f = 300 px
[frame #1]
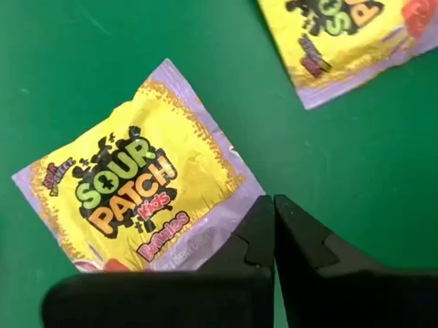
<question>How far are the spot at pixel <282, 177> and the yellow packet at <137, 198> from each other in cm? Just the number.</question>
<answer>6.1</answer>
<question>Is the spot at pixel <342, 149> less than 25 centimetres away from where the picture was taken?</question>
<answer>Yes.</answer>
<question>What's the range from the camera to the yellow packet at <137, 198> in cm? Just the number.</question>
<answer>11.9</answer>
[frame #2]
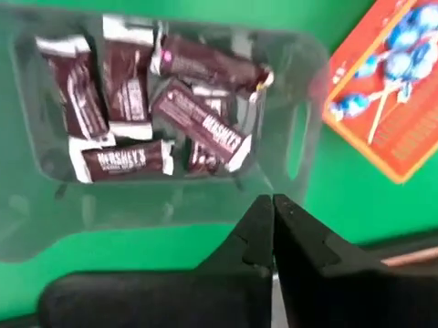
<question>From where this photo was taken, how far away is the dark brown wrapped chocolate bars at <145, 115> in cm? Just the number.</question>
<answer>22.2</answer>
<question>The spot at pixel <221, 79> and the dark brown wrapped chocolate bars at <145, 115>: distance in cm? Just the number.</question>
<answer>6.1</answer>
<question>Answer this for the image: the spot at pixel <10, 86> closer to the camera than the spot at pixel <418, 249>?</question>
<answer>Yes.</answer>
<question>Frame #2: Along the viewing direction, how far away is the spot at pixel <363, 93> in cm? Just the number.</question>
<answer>25.4</answer>
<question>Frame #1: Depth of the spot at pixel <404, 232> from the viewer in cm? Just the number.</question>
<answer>12.8</answer>
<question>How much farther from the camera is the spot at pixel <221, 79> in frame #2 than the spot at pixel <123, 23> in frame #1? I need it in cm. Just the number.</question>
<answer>8.7</answer>
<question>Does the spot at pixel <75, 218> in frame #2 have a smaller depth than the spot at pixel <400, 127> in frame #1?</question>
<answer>No.</answer>
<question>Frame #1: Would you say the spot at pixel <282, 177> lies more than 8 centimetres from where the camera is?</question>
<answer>Yes.</answer>
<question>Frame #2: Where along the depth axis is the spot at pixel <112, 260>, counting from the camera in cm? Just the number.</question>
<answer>29.1</answer>
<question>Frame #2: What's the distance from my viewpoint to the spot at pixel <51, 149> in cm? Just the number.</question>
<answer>23.3</answer>
